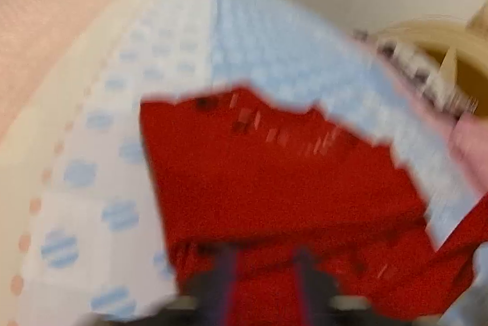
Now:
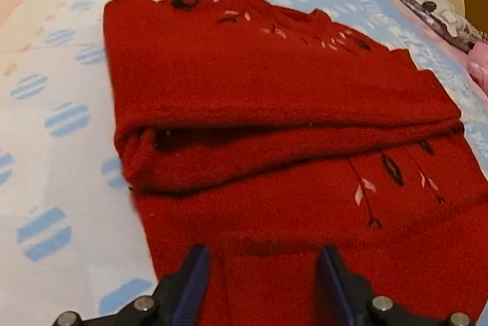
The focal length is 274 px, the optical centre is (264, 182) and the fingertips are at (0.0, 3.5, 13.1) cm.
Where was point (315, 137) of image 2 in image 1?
[306, 239]
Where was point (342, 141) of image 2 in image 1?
[326, 241]
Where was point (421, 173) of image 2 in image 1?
[382, 262]
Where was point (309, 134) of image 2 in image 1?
[303, 237]
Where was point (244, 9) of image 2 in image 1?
[254, 112]
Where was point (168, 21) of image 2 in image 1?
[195, 128]
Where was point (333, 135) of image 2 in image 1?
[319, 237]
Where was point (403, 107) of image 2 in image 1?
[374, 210]
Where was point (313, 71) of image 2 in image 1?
[307, 183]
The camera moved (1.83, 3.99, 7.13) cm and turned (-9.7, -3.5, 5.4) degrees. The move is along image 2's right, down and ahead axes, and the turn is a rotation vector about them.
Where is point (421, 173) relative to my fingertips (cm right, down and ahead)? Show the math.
Same point in image 1: (382, 262)
Lens distortion: too large to triangulate
Depth ≈ 21.1 cm
Right of the camera ≈ 13.8 cm
Down from the camera ≈ -0.8 cm
Offset = (right, down, depth) - fingertips = (13.8, -0.8, 21.1) - (0.0, 3.5, 13.1) = (13.8, -4.3, 8.0) cm
If I closed now, would that point be between the fingertips? no
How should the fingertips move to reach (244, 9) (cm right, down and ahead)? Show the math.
Same point in image 1: (254, 112)
Lens distortion: too large to triangulate
Depth ≈ 25.1 cm
Right of the camera ≈ -2.2 cm
Down from the camera ≈ -18.6 cm
Offset = (right, down, depth) - fingertips = (-2.2, -18.6, 25.1) - (0.0, 3.5, 13.1) = (-2.2, -22.1, 12.0) cm
If I closed now, would that point be between the fingertips? no
